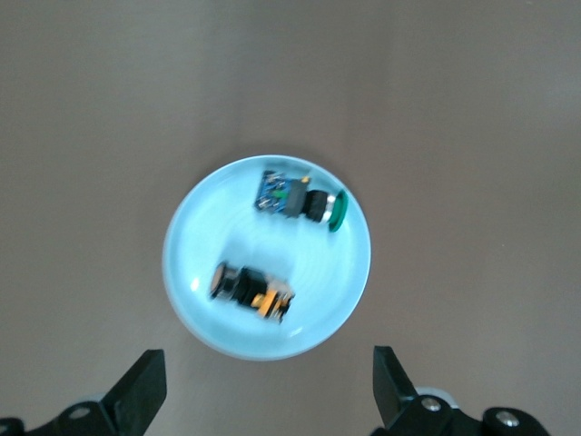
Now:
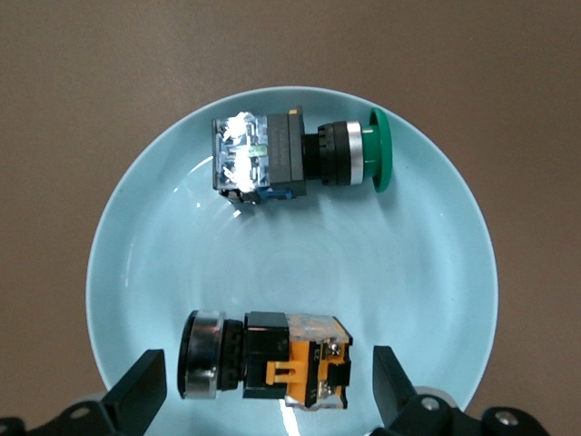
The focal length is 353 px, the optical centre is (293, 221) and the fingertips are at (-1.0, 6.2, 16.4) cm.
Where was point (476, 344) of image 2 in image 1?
[345, 309]
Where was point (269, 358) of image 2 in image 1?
[256, 294]
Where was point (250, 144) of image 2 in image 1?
[279, 190]
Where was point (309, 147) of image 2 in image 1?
[307, 199]
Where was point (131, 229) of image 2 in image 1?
[195, 205]
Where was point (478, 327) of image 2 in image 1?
[350, 301]
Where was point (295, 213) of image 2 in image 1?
[284, 224]
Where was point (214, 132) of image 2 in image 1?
[263, 176]
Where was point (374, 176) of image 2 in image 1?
[331, 223]
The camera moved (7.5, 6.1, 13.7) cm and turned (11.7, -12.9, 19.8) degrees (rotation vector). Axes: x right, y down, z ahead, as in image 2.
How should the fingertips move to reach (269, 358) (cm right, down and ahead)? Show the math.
In image 1: (256, 294)
Lens distortion: small
With the camera's turn undone = (256, 294) rotated by (-11.7, 12.9, -19.8) degrees = (377, 369)
Disparity in x = 377 − 269 = 108 px
Pixels from centre = 377 − 293 = 84 px
Depth = (focal length × move right − pixels from centre × move ahead) ÷ disparity = (353 × 7.5 − 84 × 13.7) ÷ 108 = (2647.5 − 1150.8) ÷ 108 = 1496.7 ÷ 108 = 13.9 cm
Right of the camera = (x − centre x) × depth ÷ focal length = (269 − 293) × 13.9 ÷ 353 = -0.9 cm
Down from the camera = (y − centre y) × depth ÷ focal length = (358 − 221) × 13.9 ÷ 353 = 5.4 cm
Offset = (right, down, depth) − fingertips = (-0.9, 5.4, 13.9) − (-1.0, 6.2, 16.4) = (0.1, -0.8, -2.5) cm
If I closed now, would that point be between the fingertips? maybe
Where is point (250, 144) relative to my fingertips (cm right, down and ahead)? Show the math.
In image 1: (279, 190)
Lens distortion: small
With the camera's turn undone = (279, 190) rotated by (-11.7, 12.9, -19.8) degrees = (361, 254)
Disparity in x = 361 − 250 = 111 px
Pixels from centre = 361 − 293 = 68 px
Depth = (focal length × move right − pixels from centre × move ahead) ÷ disparity = (353 × 7.5 − 68 × 13.7) ÷ 111 = (2647.5 − 931.6) ÷ 111 = 1715.9 ÷ 111 = 15.5 cm
Right of the camera = (x − centre x) × depth ÷ focal length = (250 − 293) × 15.5 ÷ 353 = -1.9 cm
Down from the camera = (y − centre y) × depth ÷ focal length = (144 − 221) × 15.5 ÷ 353 = -3.4 cm
Offset = (right, down, depth) − fingertips = (-1.9, -3.4, 15.5) − (-1.0, 6.2, 16.4) = (-0.9, -9.6, -0.9) cm
If I closed now, would that point be between the fingertips? no
